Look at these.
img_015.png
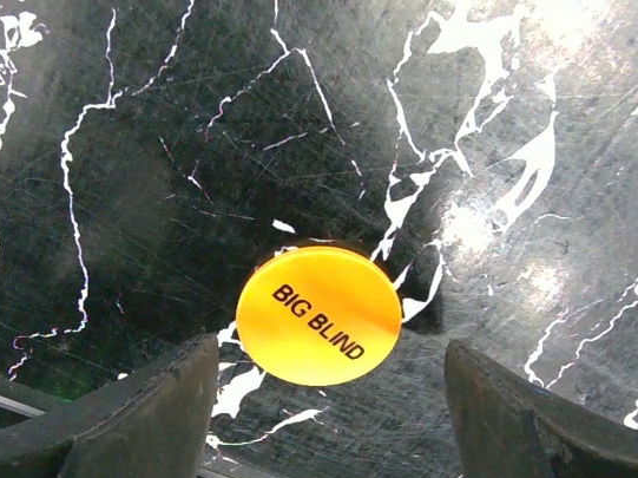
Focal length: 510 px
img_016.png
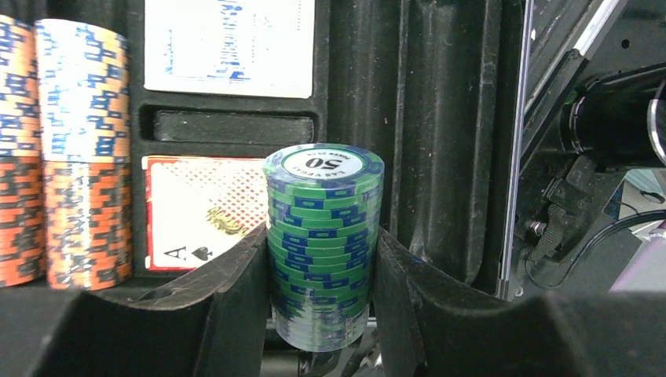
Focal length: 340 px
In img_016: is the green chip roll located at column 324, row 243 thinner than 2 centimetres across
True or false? false
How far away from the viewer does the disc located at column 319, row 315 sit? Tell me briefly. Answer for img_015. The disc located at column 319, row 315 sits 14.7 centimetres from the camera.
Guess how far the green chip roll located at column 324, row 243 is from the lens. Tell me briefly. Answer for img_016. The depth of the green chip roll located at column 324, row 243 is 10.6 centimetres.
